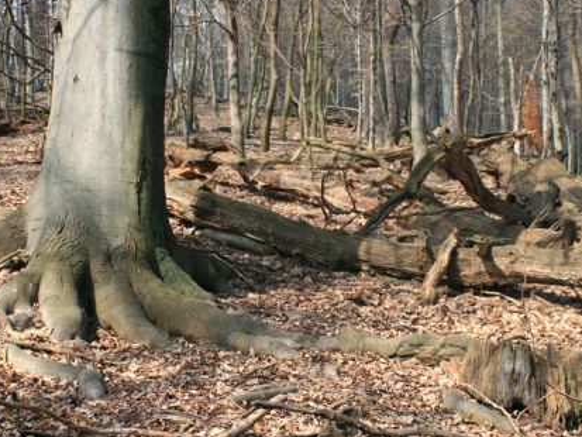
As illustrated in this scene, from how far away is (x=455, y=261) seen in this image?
8056 millimetres

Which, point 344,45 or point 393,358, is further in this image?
point 344,45

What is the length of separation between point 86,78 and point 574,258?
15.6ft

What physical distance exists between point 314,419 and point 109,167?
9.23 ft

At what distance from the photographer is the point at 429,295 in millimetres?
7797

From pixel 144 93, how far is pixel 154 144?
0.41 metres

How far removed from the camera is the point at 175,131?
24.2 m

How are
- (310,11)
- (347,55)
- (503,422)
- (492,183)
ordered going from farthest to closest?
(347,55), (310,11), (492,183), (503,422)

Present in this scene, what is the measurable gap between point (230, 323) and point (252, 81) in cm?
1506

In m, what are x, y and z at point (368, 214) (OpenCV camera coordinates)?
(0.90, -0.04, 9.54)

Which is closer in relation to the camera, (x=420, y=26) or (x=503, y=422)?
(x=503, y=422)

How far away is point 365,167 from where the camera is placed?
14045 mm

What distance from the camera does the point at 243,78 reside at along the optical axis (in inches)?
2002

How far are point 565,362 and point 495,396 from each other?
0.56 meters

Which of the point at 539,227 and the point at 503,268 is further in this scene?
the point at 539,227

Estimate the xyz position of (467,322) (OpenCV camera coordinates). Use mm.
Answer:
(1609, 947, 7422)

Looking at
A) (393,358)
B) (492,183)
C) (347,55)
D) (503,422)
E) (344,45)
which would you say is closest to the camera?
(503,422)

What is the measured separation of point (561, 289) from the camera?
8737 mm

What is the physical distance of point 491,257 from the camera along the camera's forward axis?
7975 millimetres

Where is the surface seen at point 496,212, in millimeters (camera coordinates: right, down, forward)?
(2567, -80, 10128)

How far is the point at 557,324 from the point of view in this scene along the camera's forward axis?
299 inches

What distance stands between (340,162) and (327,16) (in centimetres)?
2241

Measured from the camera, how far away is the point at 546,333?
7379 millimetres
